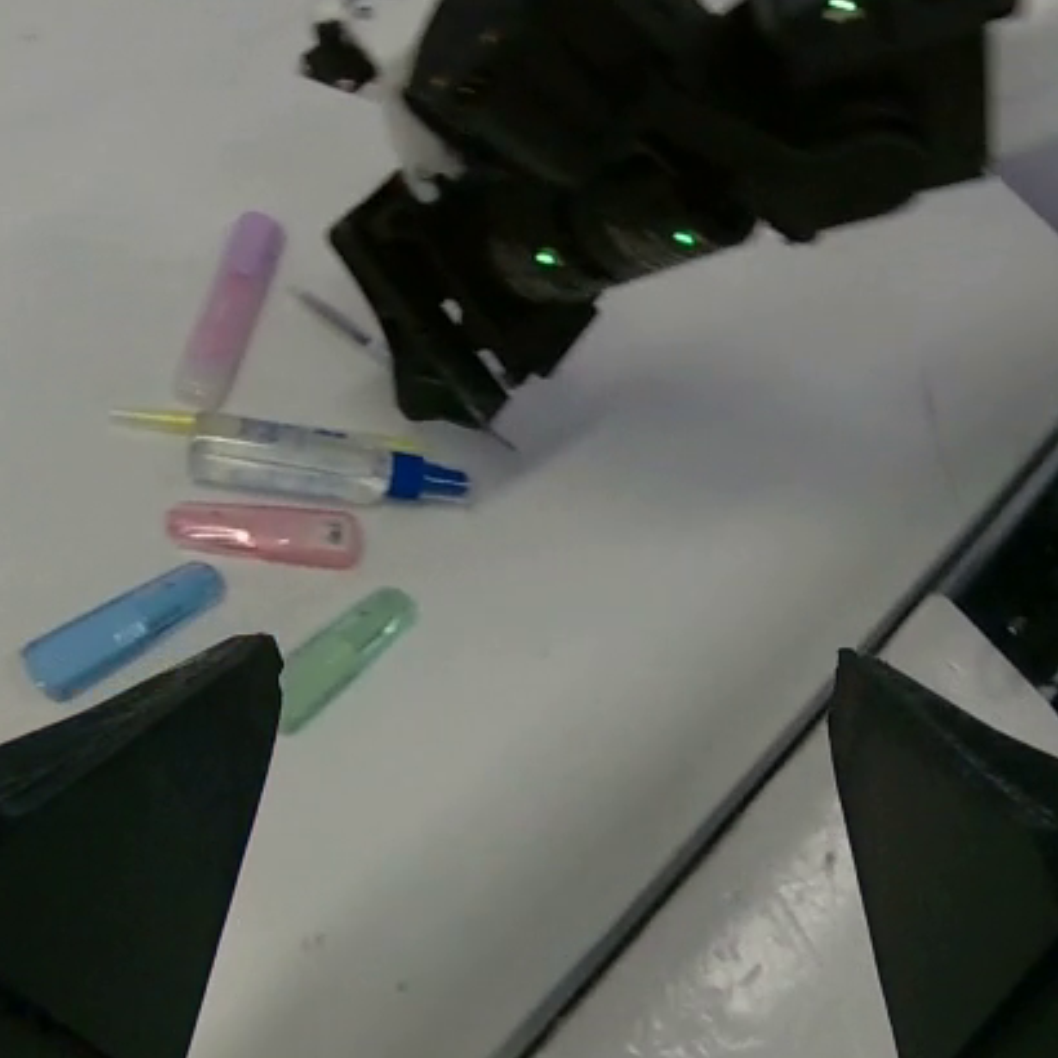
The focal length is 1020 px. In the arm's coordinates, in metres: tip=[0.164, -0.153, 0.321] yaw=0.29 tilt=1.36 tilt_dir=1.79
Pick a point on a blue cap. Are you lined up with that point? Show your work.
Blue cap: at (419, 481)
Going straight down, the gripper lands at: (344, 914)
Offset right in the image ~ 0.011 m
Offset up in the image ~ 0.196 m
Image right, in the arm's axes = (cos(yaw), sin(yaw)) = (cos(0.29), sin(0.29)) = (0.958, 0.286)
Image up, in the arm's axes = (-sin(yaw), cos(yaw)) = (-0.286, 0.958)
Move = offset right * image right + offset up * image up = 0.011 * (0.958, 0.286) + 0.196 * (-0.286, 0.958) = (-0.046, 0.191) m
Target = tip + move = (0.164, -0.153) + (-0.046, 0.191) = (0.118, 0.038) m
Distance to move = sqrt((-0.046)**2 + 0.191**2) = 0.196 m
Lined up (within 0.02 m)? 0.196 >= 0.02, so no
